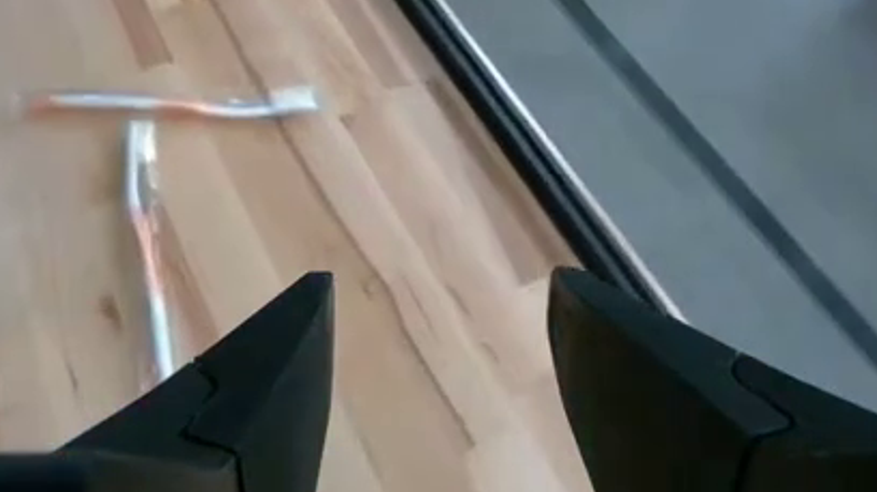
From the wrist camera view, how far is the toothbrush at 140,153 from the fingertips in m? Digits only.
0.364

